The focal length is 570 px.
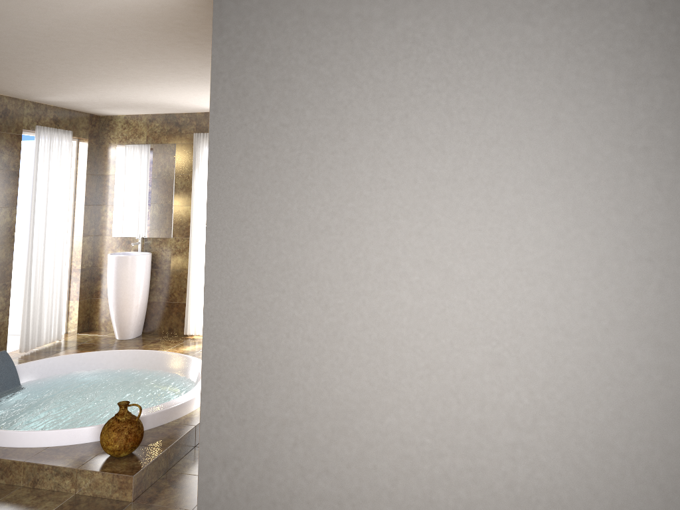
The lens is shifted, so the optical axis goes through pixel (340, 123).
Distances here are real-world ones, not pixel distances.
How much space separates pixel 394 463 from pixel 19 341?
564cm

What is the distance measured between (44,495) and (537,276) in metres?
2.81

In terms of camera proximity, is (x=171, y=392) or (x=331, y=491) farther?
(x=171, y=392)

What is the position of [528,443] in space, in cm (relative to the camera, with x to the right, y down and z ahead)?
(65, 110, 197)

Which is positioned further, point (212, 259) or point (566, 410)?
point (212, 259)

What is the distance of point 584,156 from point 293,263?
1.15 metres

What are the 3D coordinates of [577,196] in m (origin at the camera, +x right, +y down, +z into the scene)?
(0.84, 0.26, 2.03)

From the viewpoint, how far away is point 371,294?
2.16 m

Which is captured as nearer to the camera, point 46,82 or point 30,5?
point 30,5

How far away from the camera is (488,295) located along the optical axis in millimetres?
2059

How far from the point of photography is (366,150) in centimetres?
223

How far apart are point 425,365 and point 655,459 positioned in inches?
30.8

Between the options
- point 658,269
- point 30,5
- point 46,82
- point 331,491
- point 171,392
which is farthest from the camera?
point 46,82

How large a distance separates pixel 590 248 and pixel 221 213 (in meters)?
1.40

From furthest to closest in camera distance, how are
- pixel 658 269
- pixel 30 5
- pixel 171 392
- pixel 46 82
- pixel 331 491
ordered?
pixel 46 82 > pixel 171 392 > pixel 30 5 > pixel 331 491 > pixel 658 269

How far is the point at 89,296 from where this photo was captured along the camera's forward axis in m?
6.67

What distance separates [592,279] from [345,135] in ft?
3.34

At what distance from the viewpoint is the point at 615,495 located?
1892 mm

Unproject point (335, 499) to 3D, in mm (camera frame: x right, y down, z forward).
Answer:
(-18, 1374, 2098)

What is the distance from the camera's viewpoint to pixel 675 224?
6.39 ft

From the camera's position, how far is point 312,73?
2.32 metres

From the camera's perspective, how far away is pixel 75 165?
21.9 ft

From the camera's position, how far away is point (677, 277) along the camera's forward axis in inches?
75.8
